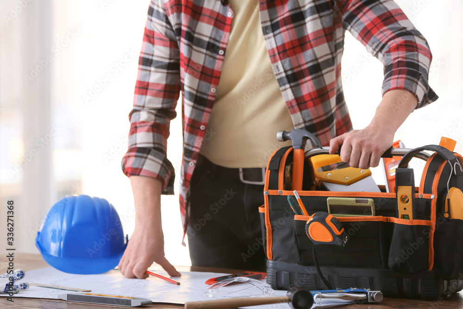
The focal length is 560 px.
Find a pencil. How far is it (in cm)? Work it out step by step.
Pixel: (59, 287)
Endpoints: (28, 284), (91, 291)
Size in the image = sqrt((91 - 28)^2 + (291 - 284)^2) = 63 px
True size ≈ 14.8 cm
Distance from the camera = focal length * true size / size in the image = 560 * 14.8 / 63 = 131.6 cm
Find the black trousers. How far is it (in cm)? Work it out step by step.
Pixel: (224, 220)
Endpoints: (205, 158), (237, 269)
Size in the image = sqrt((237 - 205)^2 + (269 - 158)^2) = 116 px
True size ≈ 33.5 cm
Distance from the camera = focal length * true size / size in the image = 560 * 33.5 / 116 = 161.7 cm
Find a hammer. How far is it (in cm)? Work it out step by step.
Pixel: (297, 152)
Endpoints: (297, 129), (298, 190)
Size in the image = sqrt((298 - 297)^2 + (190 - 129)^2) = 61 px
True size ≈ 13.9 cm
Distance from the camera = focal length * true size / size in the image = 560 * 13.9 / 61 = 127.6 cm
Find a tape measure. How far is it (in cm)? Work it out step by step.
Pixel: (325, 230)
Endpoints: (307, 221), (347, 240)
Size in the image = sqrt((347 - 307)^2 + (240 - 221)^2) = 44 px
True size ≈ 8.9 cm
Distance from the camera = focal length * true size / size in the image = 560 * 8.9 / 44 = 113.3 cm
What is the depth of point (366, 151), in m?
1.205
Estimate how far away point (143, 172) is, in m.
1.529
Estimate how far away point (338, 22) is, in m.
1.566
